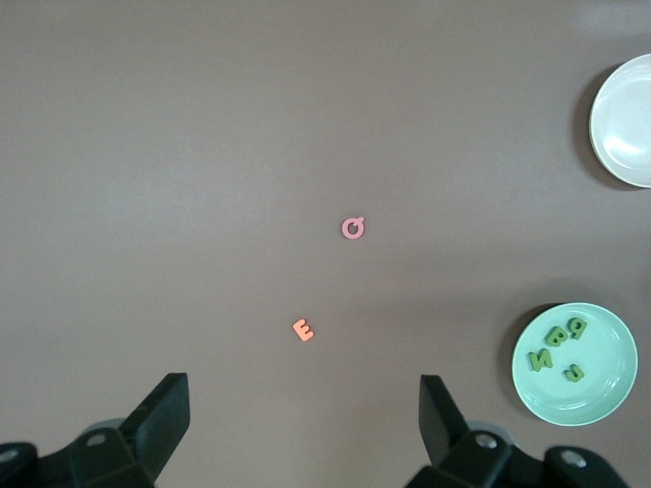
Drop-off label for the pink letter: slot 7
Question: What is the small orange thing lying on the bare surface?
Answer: A letter E

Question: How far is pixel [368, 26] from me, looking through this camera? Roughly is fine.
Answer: I'd estimate 597 mm.

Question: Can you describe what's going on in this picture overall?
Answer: A plain grey-brown surface is seen from above, with two plates toward the right and dark gripper fingers along the bottom edge. The mint-coloured plate holds four small green letter-shaped pieces, while a pink one and an orange one lie on the bare surface.

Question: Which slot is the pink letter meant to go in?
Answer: The pink letter is meant to go in slot 7.

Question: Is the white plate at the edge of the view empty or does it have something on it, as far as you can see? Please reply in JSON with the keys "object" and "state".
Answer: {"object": "white plate", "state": "empty in the visible part"}

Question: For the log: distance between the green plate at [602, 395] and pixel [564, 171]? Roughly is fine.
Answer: It comes to 368 mm.

